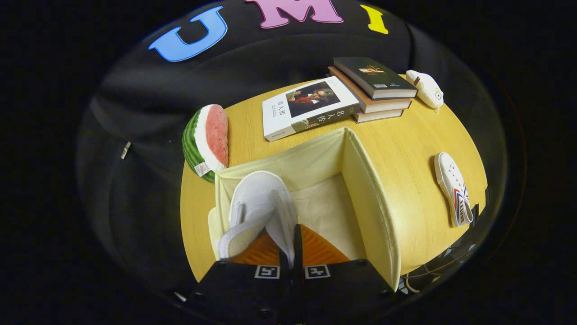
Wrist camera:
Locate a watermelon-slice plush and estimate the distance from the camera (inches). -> (x=208, y=142), 15.0 inches
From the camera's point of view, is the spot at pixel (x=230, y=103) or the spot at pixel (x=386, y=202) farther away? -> the spot at pixel (x=230, y=103)
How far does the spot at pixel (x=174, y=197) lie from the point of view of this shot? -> approximately 30.0 inches
